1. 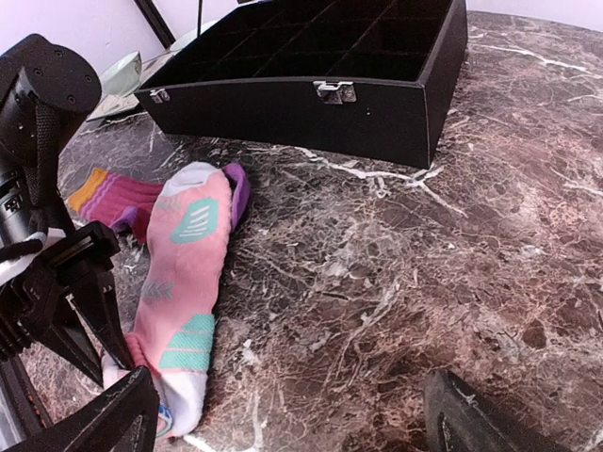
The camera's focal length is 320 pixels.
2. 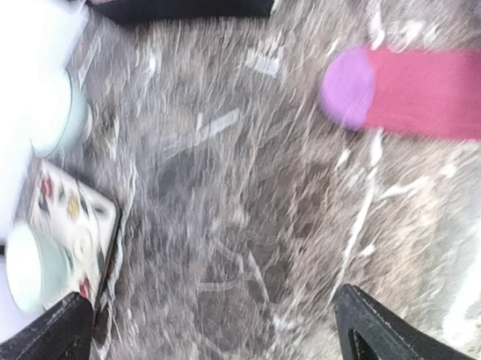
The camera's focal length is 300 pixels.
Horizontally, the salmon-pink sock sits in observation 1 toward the left.
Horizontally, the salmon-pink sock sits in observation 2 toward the right.
